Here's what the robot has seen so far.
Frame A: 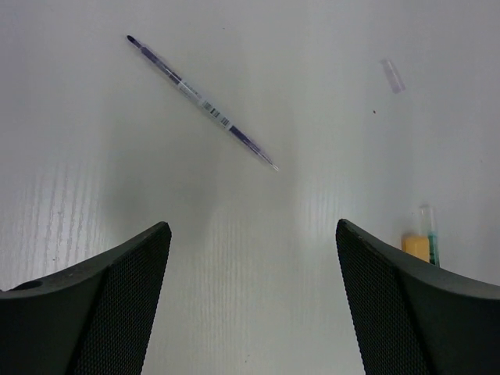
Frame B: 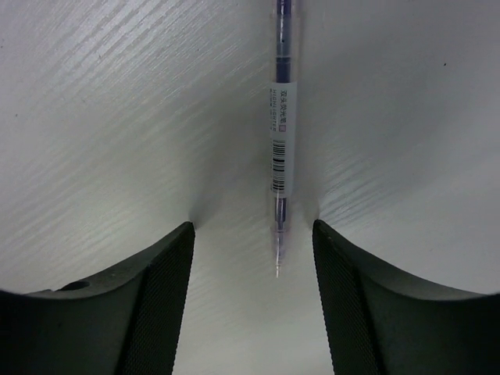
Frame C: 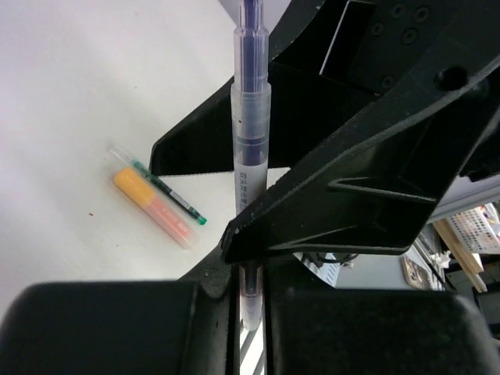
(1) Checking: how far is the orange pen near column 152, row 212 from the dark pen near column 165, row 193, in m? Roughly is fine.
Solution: 0.04
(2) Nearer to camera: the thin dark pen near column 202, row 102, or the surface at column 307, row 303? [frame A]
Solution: thin dark pen near column 202, row 102
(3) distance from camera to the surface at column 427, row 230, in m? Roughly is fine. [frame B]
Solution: 0.15
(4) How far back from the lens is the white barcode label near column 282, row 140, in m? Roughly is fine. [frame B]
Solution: 0.12
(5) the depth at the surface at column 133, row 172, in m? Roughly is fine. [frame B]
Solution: 0.14
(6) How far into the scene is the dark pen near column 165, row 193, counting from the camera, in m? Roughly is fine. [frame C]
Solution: 0.37
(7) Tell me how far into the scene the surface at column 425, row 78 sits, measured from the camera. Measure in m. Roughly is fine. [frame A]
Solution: 0.32
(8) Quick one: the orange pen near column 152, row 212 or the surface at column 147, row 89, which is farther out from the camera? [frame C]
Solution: surface at column 147, row 89
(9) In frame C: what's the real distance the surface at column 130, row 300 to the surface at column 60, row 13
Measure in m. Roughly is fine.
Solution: 0.47
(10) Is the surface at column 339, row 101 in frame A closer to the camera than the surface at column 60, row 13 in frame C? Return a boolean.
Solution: True
